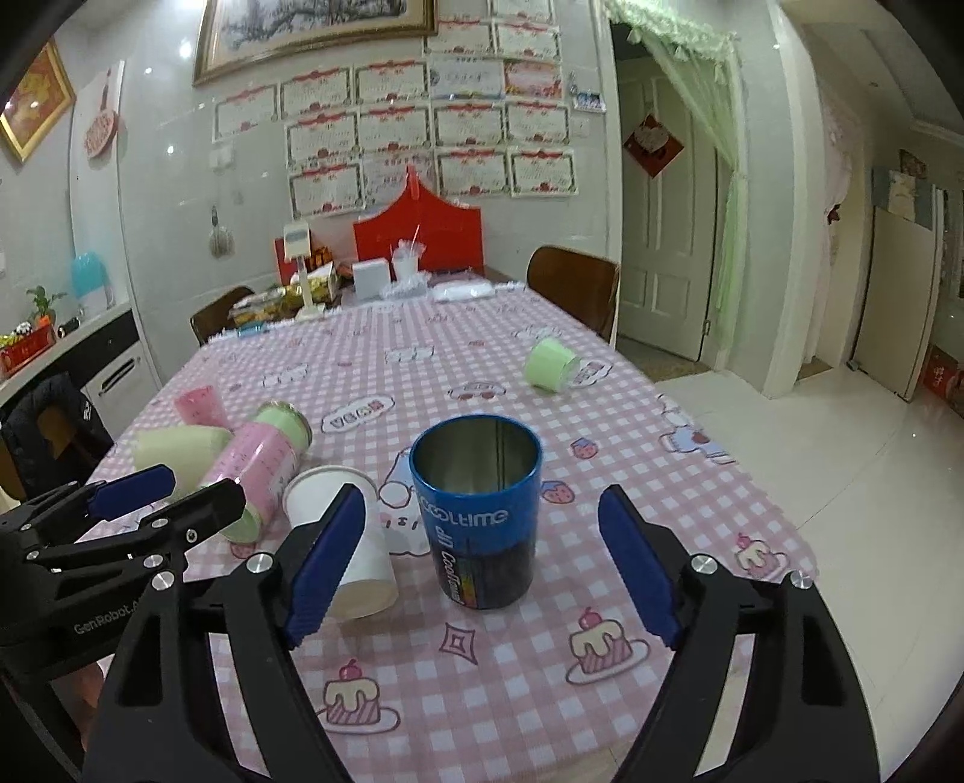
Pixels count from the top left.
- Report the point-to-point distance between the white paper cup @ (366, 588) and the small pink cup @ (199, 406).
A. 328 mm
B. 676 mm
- A
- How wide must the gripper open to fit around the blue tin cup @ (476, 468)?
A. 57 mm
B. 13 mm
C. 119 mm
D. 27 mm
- A
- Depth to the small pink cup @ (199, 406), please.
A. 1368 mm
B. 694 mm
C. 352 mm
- C
